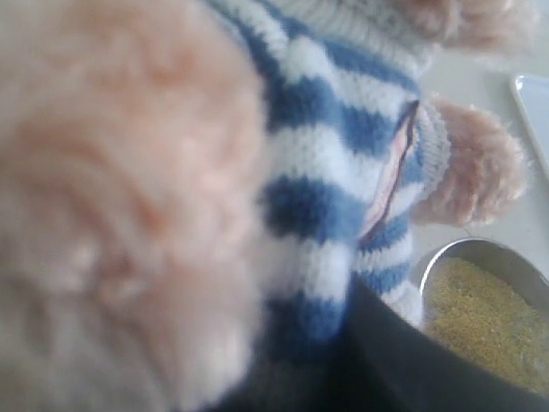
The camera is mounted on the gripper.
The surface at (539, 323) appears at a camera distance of 36.7 cm.
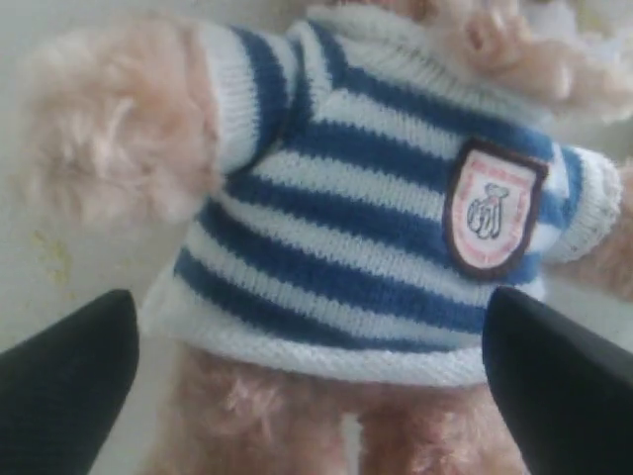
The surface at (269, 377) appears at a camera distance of 12.5 cm.
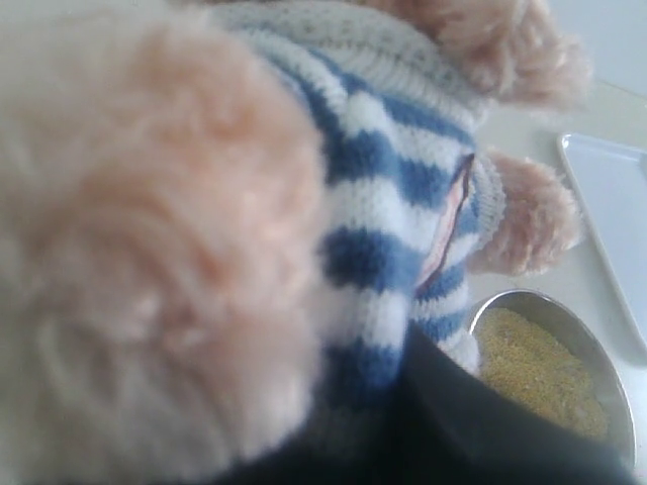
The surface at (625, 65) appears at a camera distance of 70.4 cm.
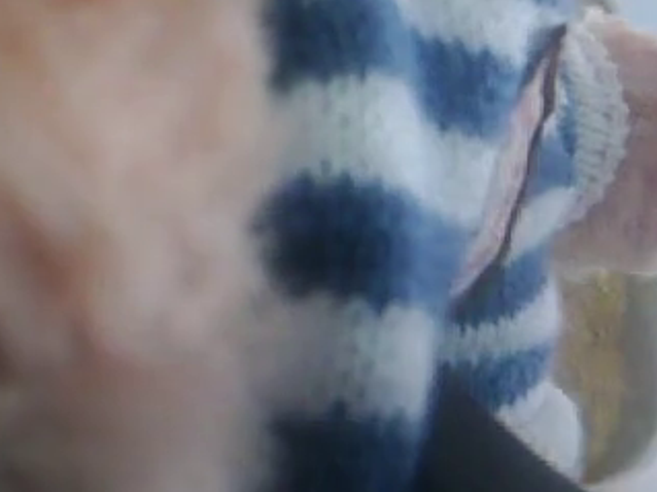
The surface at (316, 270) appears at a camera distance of 8.5 cm.
